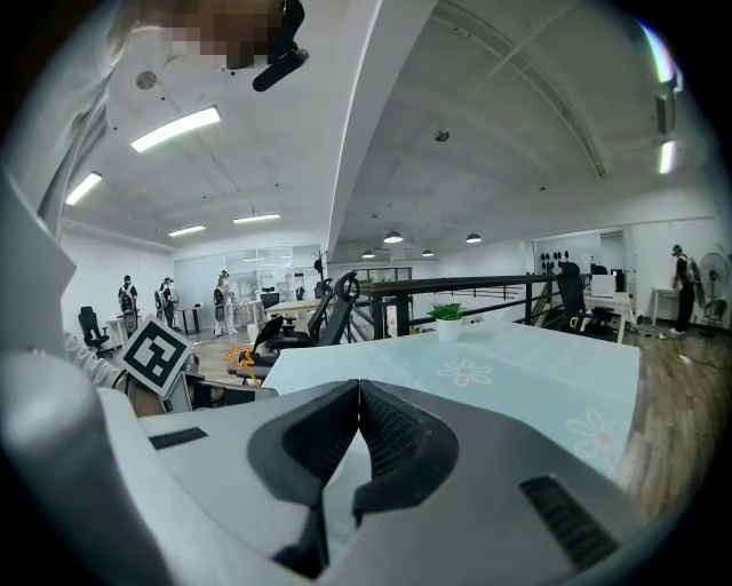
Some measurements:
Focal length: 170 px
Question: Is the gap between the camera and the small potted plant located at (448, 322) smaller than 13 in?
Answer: No.

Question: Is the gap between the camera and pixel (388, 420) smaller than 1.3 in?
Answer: No.

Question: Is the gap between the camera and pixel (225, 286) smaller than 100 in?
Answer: No.

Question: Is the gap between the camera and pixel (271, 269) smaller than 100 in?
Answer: No.

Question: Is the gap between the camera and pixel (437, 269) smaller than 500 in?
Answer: Yes.

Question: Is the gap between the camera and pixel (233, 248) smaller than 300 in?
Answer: Yes.

